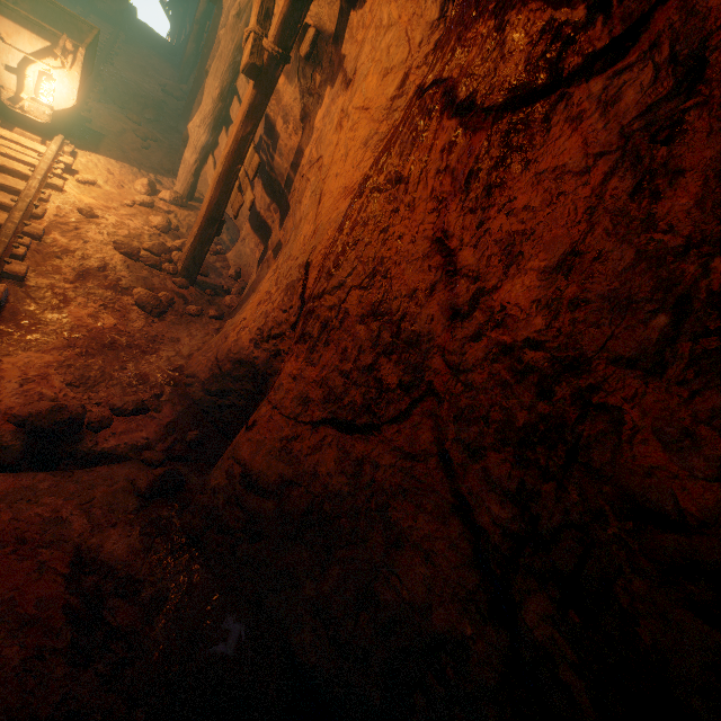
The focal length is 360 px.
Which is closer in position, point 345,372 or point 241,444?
point 345,372

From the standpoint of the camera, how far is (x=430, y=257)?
76.5 inches

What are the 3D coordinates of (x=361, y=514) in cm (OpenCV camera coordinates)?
(0, 90, 211)

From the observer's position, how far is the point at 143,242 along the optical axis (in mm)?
5004

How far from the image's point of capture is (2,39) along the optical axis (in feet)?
14.5

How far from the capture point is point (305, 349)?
2.56m

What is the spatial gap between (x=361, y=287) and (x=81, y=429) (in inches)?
104

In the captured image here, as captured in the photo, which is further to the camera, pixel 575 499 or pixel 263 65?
pixel 263 65

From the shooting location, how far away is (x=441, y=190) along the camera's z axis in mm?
1878

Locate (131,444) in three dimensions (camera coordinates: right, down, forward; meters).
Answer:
(-2.01, 0.74, 3.17)

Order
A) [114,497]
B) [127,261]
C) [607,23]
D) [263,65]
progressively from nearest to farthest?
[607,23], [114,497], [263,65], [127,261]

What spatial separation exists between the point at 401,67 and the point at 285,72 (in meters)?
3.15

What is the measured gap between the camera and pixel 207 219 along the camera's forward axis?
4.51 metres

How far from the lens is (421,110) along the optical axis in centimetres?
214

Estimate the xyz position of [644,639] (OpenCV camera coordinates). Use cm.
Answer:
(80, 79, 102)

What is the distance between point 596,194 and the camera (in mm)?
1252

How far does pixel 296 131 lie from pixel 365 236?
307 centimetres

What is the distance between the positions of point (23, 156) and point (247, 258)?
120 inches

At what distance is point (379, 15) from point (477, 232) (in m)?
2.34

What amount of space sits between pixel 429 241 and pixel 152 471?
260 centimetres

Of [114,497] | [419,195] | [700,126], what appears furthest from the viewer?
[114,497]

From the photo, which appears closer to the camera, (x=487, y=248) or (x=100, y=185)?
(x=487, y=248)

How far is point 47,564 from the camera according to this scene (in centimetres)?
212
